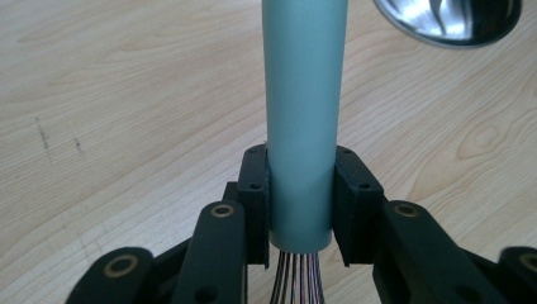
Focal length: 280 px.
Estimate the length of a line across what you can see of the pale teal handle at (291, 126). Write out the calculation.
Physical size ~ 2.0 cm
Edges: (267, 126), (336, 126)
Apparent size = 336 - 267 = 69 px
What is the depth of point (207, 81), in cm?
22.6
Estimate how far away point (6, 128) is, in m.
0.21
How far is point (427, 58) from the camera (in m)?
0.24
